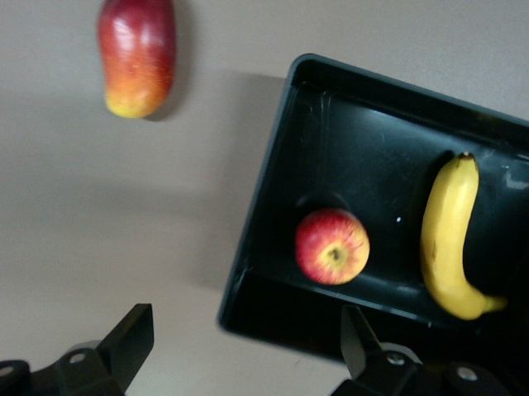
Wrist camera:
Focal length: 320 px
Looking at the wrist feed, should the fingers be moved up or down to point at the apple @ column 331, row 237?
up

can u tell if the tray @ column 362, row 140 is left or right of gripper
right

To line the hand up with the larger red fruit @ column 136, row 29, how far left or right, and how far up or down? Answer in inches.
left 3.8 in, up 7.7 in

From the wrist camera view, is the apple @ column 331, row 237 on the gripper's left side? Reply YES or NO.
NO

Say how the jaws should travel, in their own frame, to arrive at the banana @ column 455, row 190. Answer in inches.
right 7.5 in, up 2.4 in, forward 5.8 in

